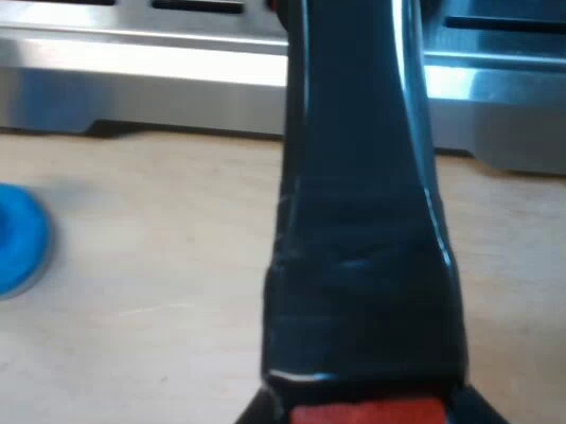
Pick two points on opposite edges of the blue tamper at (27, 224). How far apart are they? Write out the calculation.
Real size ≈ 4.2 cm
Edges: (27, 189), (27, 287)
Size in pixels = 287 - 189 = 98 px
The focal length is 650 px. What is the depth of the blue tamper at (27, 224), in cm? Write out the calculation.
Depth = focal length × real size / size in pixels = 650 × 4.2 / 98 = 27.9 cm
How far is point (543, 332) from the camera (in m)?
0.26
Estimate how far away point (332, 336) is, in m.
0.08
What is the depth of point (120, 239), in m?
0.28
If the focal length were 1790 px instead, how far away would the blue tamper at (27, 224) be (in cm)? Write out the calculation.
Depth = focal length × real size / size in pixels = 1790 × 4.2 / 98 = 76.7 cm
